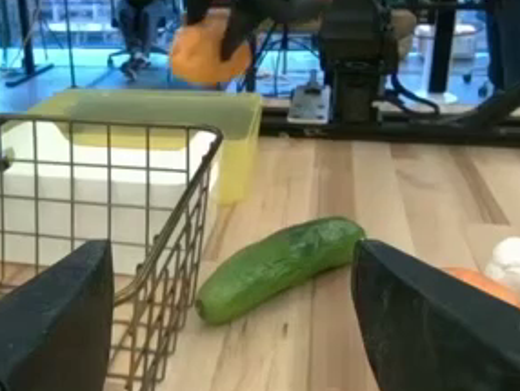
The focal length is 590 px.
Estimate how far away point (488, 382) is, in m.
0.066
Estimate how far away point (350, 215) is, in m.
0.537
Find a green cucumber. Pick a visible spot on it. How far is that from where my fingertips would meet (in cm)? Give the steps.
Where the fingertips would meet: at (232, 270), depth ≈ 11.0 cm
Green cucumber: at (308, 250), depth ≈ 42.2 cm
Ahead = object depth - fingertip depth = 42.2 - 11.0 = 31.2 cm
Right of the fingertips ≈ 8.3 cm
Down from the fingertips ≈ 4.0 cm
Distance = √(ahead² + right² + down²) = √(31.2² + 8.3² + 4.0²) = 32.5 cm
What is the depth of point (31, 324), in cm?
7.2
